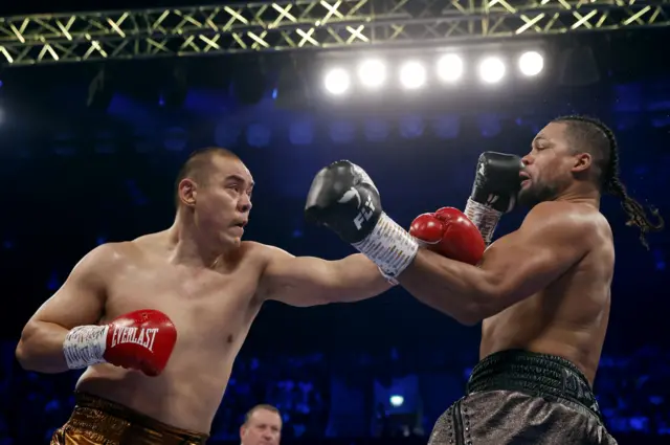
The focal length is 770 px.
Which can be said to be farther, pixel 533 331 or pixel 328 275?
pixel 328 275

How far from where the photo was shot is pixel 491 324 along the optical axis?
204cm

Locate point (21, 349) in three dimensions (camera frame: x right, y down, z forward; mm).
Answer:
(-941, 380, 2318)

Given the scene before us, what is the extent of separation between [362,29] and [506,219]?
2.26 m

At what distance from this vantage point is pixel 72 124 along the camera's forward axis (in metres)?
6.95

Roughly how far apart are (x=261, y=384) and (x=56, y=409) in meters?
1.86

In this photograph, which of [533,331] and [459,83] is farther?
[459,83]

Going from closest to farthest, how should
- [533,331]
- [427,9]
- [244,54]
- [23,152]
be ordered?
[533,331], [427,9], [244,54], [23,152]

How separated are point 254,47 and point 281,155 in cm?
180

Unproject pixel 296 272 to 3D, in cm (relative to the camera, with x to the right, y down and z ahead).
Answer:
(-12, 16, 250)

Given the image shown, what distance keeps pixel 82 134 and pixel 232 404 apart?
279 centimetres

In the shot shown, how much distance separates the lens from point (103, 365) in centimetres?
230

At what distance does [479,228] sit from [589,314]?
0.62 metres

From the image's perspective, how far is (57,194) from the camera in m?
7.45

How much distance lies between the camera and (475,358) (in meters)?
7.03

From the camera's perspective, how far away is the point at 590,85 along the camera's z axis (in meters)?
5.92

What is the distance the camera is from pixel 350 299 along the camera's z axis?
249 centimetres

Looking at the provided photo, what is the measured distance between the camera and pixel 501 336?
194 centimetres

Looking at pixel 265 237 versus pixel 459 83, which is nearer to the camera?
pixel 459 83

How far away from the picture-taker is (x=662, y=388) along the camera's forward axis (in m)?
6.57

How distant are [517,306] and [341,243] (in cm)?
539

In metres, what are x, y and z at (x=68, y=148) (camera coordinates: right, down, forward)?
(-2.45, -0.68, 7.10)

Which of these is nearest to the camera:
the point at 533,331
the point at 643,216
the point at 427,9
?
the point at 533,331
